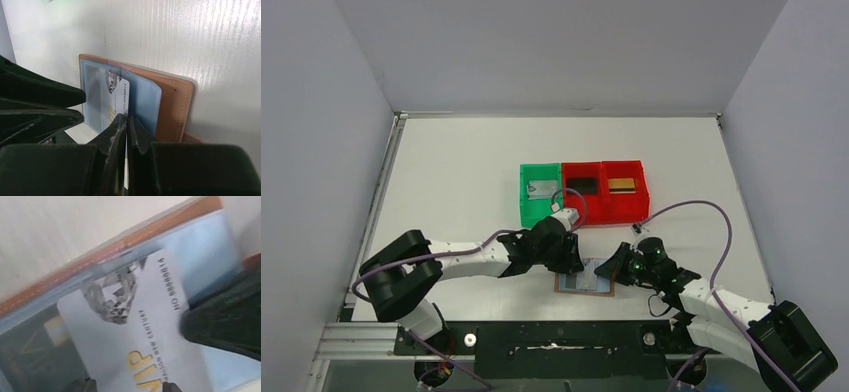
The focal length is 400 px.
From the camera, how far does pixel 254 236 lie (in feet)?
0.711

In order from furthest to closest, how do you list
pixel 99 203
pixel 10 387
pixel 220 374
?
pixel 220 374 > pixel 99 203 > pixel 10 387

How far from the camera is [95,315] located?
0.541ft

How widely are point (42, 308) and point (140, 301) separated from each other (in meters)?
0.045

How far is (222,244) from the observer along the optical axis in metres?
0.192

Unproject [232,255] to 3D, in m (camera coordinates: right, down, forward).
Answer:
(0.050, -0.019, 0.196)

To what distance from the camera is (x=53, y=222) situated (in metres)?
0.162

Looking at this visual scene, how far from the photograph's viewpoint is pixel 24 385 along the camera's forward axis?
0.499 ft

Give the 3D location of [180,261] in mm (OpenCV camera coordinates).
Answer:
(23, -15, 183)

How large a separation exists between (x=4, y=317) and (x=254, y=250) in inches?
5.42

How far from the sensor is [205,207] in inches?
7.70

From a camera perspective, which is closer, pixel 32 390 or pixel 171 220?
pixel 32 390

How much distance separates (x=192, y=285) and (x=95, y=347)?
0.182 feet

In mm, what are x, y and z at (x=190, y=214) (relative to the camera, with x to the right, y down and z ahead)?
(28, -37, 192)

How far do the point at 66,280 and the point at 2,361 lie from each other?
4.1 cm

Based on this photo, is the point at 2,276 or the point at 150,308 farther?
the point at 150,308

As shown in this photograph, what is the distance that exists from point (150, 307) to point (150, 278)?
0.042 ft

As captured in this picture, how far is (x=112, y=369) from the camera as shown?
172 millimetres

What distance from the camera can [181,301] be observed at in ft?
0.604

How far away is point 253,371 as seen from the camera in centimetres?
22.0

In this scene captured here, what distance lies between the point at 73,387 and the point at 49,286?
48 mm

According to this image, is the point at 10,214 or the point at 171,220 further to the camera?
the point at 171,220

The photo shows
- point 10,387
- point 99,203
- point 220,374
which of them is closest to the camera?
point 10,387
